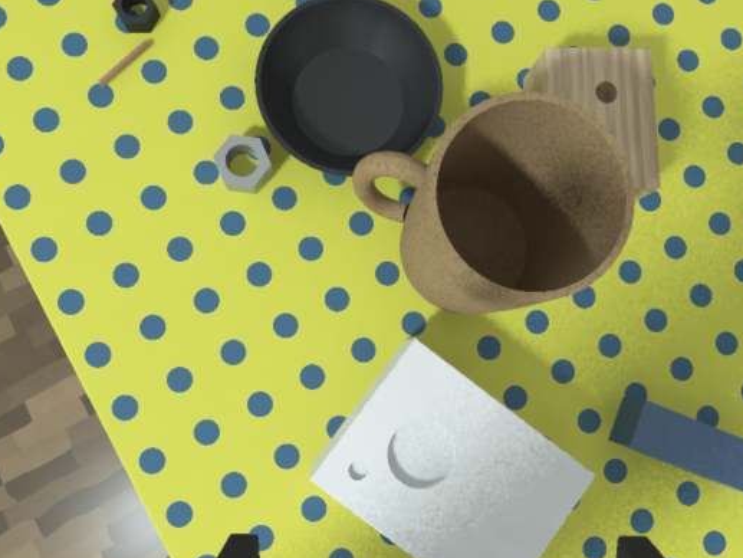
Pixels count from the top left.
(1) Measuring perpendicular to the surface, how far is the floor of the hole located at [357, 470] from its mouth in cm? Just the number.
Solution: 0.3
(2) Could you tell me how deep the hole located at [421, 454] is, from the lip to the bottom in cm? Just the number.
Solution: 0.5
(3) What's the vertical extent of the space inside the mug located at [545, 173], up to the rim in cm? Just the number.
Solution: 10.2
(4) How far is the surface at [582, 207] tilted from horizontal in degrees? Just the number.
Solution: 89
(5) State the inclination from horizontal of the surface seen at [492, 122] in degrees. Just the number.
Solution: 90
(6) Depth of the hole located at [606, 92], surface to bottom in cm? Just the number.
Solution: 1.1
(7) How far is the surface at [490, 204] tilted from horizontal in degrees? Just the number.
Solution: 1
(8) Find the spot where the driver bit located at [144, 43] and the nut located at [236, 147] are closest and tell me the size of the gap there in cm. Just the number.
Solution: 6.7
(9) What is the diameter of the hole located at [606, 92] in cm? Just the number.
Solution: 1.1
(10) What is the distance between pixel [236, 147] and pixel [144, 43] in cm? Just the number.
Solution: 7.5
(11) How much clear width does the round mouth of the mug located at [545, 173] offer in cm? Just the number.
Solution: 7.2
